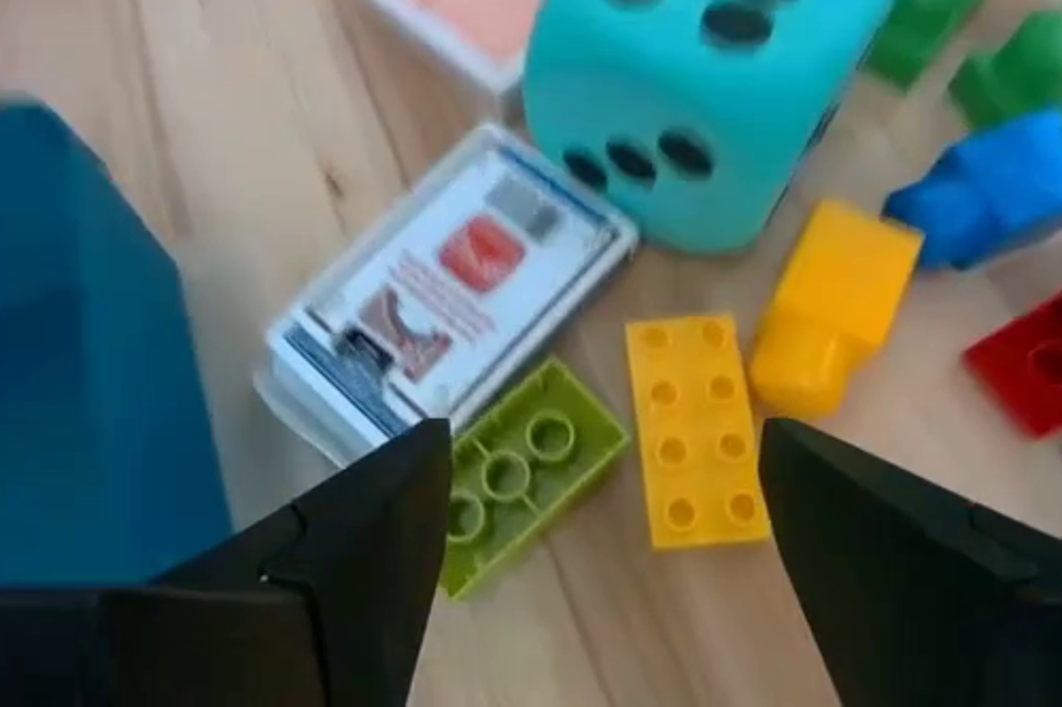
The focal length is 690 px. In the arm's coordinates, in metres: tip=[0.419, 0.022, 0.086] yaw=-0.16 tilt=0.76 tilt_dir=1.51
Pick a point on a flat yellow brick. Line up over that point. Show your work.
Flat yellow brick: pixel (689, 421)
Spot straight below the gripper: (623, 531)
Error right in the image: about 0.019 m
Error up in the image: about 0.027 m
Image right, in the arm's axes = (cos(yaw), sin(yaw)) = (cos(-0.16), sin(-0.16)) = (0.987, -0.159)
Image up, in the arm's axes = (-sin(yaw), cos(yaw)) = (0.159, 0.987)
Move = error right * image right + error up * image up = 0.019 * (0.987, -0.159) + 0.027 * (0.159, 0.987) = (0.023, 0.024) m
Target = tip + move = (0.419, 0.022) + (0.023, 0.024) = (0.442, 0.046) m
Distance to move = sqrt(0.023^2 + 0.024^2) = 0.033 m
Lined up before moving (within 0.02 m)? 0.033 >= 0.02, so no
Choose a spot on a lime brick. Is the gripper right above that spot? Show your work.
Lime brick: pixel (532, 466)
Spot straight below the gripper: (623, 531)
Error right in the image: about -0.025 m
Error up in the image: about 0.015 m
Image right, in the arm's axes = (cos(yaw), sin(yaw)) = (cos(-0.16), sin(-0.16)) = (0.987, -0.159)
Image up, in the arm's axes = (-sin(yaw), cos(yaw)) = (0.159, 0.987)
Move = error right * image right + error up * image up = -0.025 * (0.987, -0.159) + 0.015 * (0.159, 0.987) = (-0.022, 0.019) m
Target = tip + move = (0.419, 0.022) + (-0.022, 0.019) = (0.397, 0.041) m
Distance to move = sqrt((-0.022)^2 + 0.019^2) = 0.029 m
Lined up (within 0.02 m)? 0.029 >= 0.02, so no
